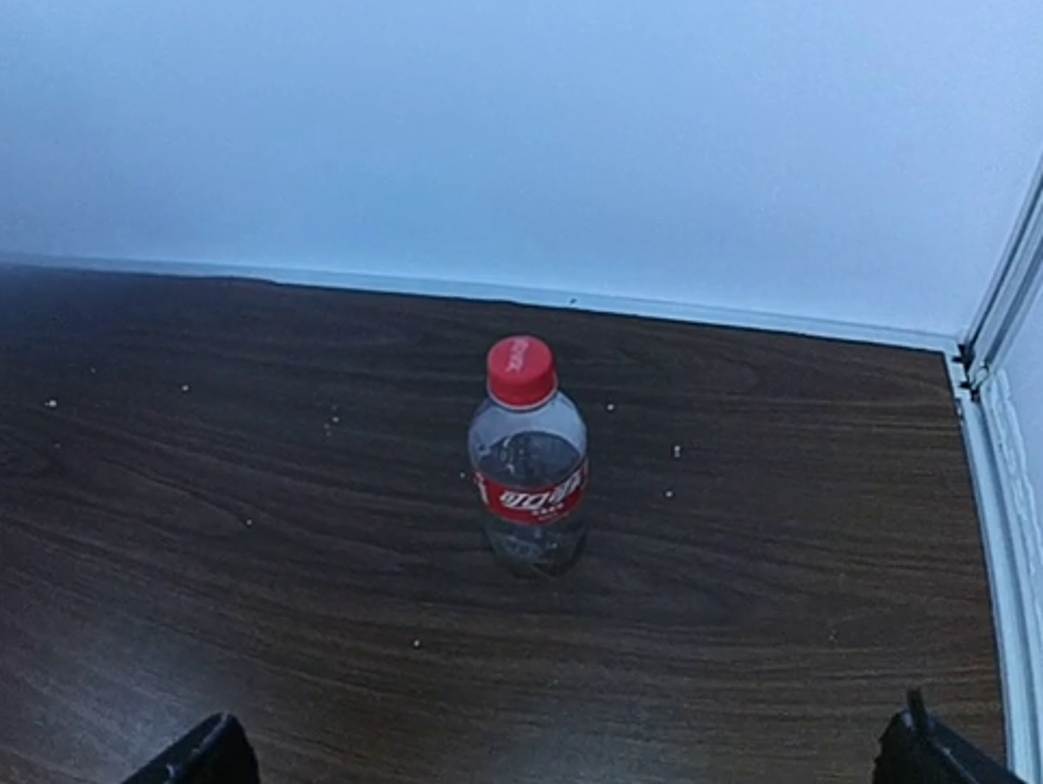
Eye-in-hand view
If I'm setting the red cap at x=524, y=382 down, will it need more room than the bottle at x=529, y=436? No
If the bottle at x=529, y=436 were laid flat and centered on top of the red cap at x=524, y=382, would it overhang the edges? Yes
